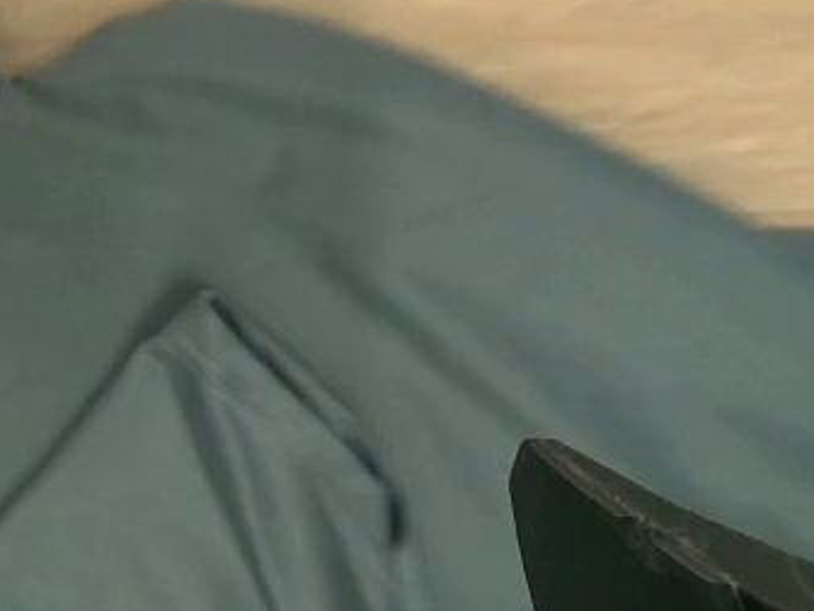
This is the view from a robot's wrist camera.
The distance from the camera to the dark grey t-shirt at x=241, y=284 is 281 mm.
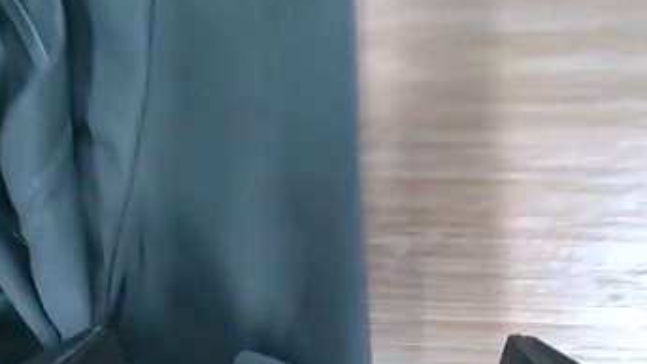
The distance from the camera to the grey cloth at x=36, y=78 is 185 mm.
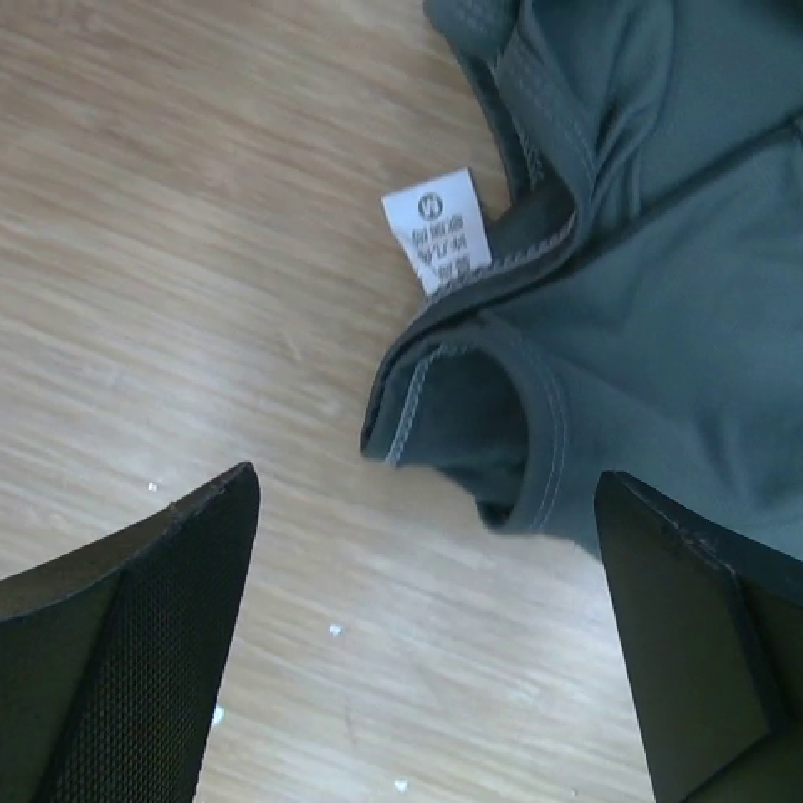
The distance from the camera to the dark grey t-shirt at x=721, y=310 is 183 mm.
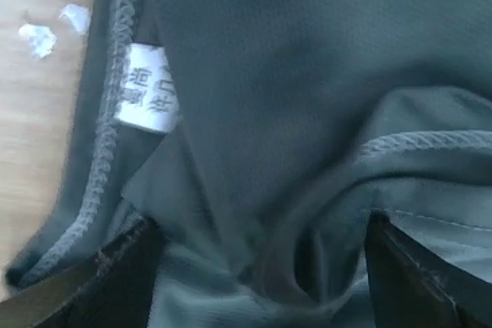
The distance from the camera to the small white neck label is 132 mm.
